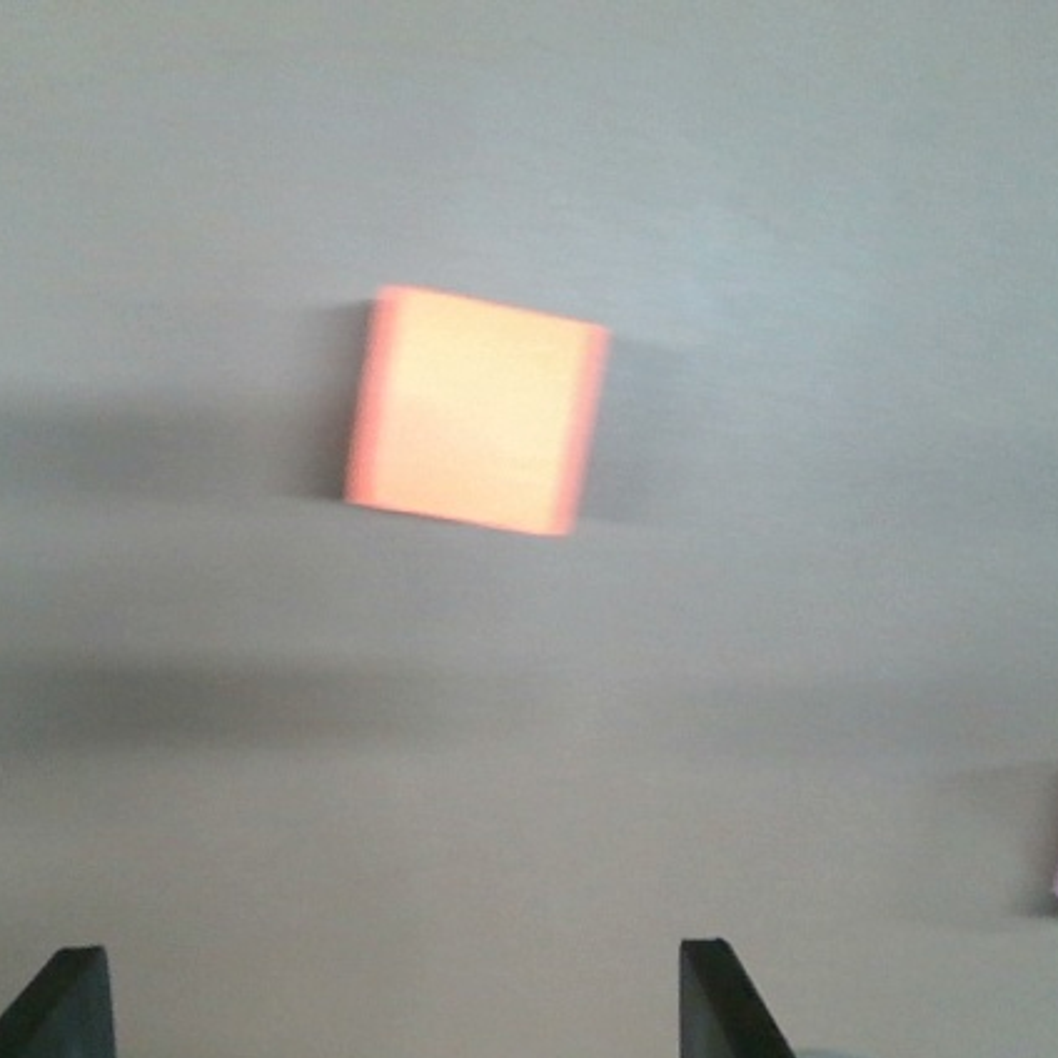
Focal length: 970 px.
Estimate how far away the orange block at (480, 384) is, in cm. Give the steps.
True size ≈ 6.1 cm
Edges: (457, 519), (494, 305)
Apparent size = √((494 − 457)² + (519 − 305)²) = 217 px
Distance = focal length × true size ÷ apparent size = 970 × 6.1 ÷ 217 = 27.3 cm
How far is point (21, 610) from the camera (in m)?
0.34
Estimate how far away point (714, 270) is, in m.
0.33
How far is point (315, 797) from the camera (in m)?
0.36
